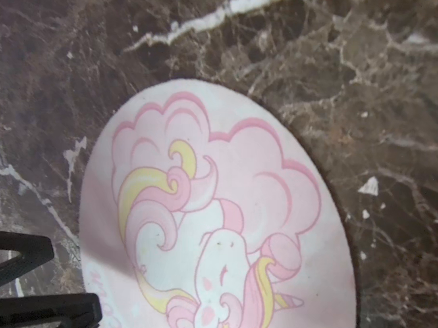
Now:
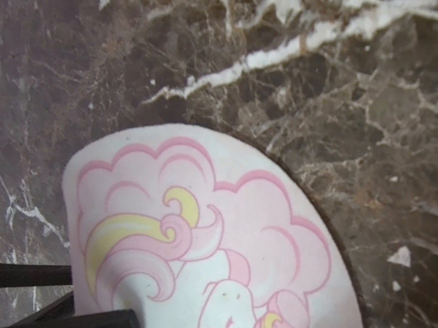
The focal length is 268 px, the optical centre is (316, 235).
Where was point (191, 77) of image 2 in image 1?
[174, 22]
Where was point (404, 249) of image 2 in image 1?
[373, 179]
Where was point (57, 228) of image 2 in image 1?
[34, 185]
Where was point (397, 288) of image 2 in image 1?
[366, 216]
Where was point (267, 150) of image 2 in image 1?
[249, 93]
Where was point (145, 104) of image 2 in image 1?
[128, 51]
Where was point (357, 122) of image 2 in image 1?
[332, 63]
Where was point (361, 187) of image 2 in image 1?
[335, 124]
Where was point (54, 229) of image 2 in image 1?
[31, 186]
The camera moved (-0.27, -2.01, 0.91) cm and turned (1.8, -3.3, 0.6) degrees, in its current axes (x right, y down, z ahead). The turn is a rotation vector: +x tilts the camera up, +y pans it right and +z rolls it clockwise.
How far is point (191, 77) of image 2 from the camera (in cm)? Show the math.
In image 1: (174, 22)
Lens distortion: small, but non-square pixels can throw off triangulation
Estimated depth ≈ 11.7 cm
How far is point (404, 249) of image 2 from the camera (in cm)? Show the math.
In image 1: (373, 179)
Lens distortion: small
Without the rotation = (373, 179) rotated by (-1.8, 3.3, -0.6) degrees = (388, 186)
Shift in y = 186 - 249 = -63 px
Pixels from centre = 186 - 235 = -49 px
Depth = (focal length * move down - pixels from centre * move ahead) / shift = (268 * (-2.01) - (-49) * 0.91) / (-63) = (-538.68 - (-44.59)) / (-63) = -494.09 / (-63) = 7.8 cm
